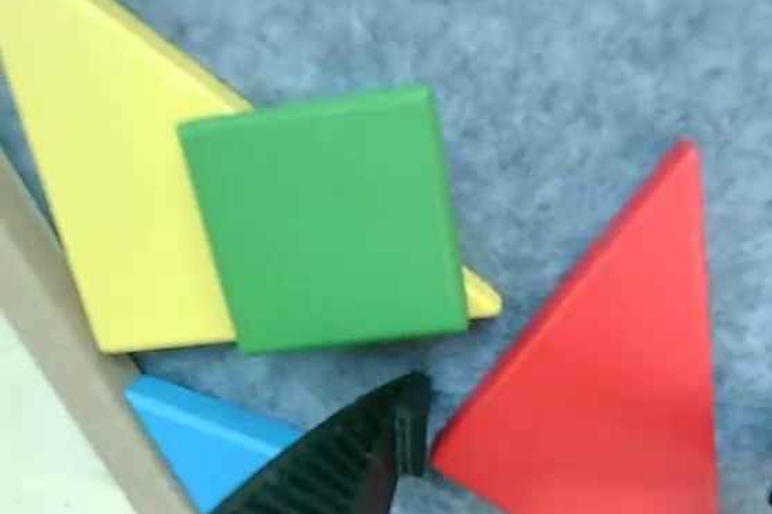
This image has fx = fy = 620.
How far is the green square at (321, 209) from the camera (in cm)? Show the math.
Real size ≈ 3.3 cm
Opposite edges: (305, 103), (343, 343)
Size in the image = √((343 - 305)² + (343 - 103)²) = 243 px
Depth = focal length × real size / size in the image = 620 × 3.3 / 243 = 8.4 cm
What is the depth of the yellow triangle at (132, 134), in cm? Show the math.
Real size ≈ 3.2 cm
Opposite edges: (37, 167), (242, 98)
Size in the image = √((242 - 37)² + (167 - 98)²) = 216 px
Depth = focal length × real size / size in the image = 620 × 3.2 / 216 = 9.2 cm
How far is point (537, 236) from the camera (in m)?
0.10
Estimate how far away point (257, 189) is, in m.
0.08
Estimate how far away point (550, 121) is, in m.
0.09
